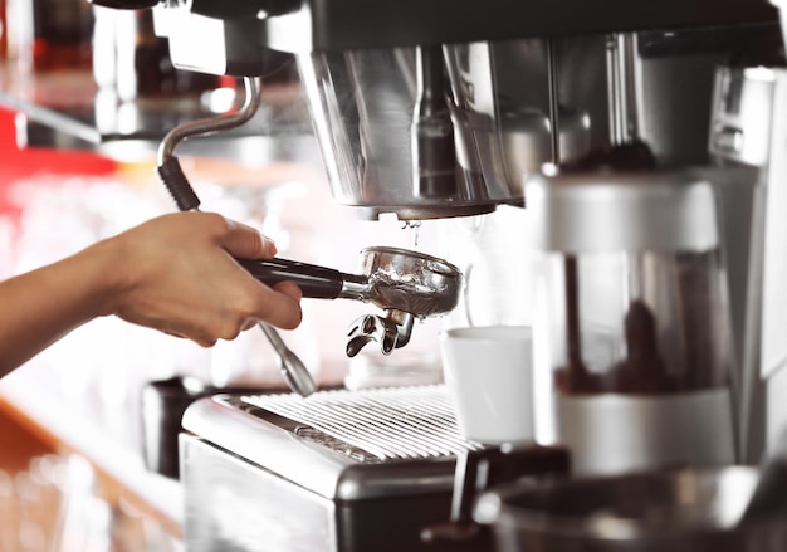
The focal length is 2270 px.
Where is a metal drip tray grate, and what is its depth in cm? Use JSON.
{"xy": [377, 420], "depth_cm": 165.4}
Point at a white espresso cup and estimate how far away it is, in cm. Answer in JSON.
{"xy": [490, 381], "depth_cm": 149.8}
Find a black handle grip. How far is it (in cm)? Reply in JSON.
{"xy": [297, 276], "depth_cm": 156.8}
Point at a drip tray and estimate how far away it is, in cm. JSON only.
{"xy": [340, 438], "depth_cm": 158.5}
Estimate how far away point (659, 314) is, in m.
1.284
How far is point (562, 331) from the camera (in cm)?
129.7
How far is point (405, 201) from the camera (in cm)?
155.4
